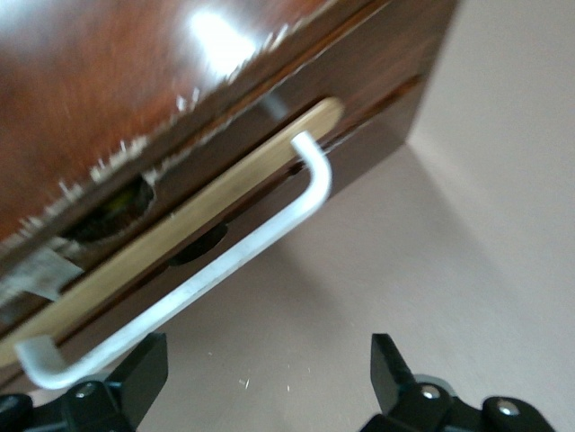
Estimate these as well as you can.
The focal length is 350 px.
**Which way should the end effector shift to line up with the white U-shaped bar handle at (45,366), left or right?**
left

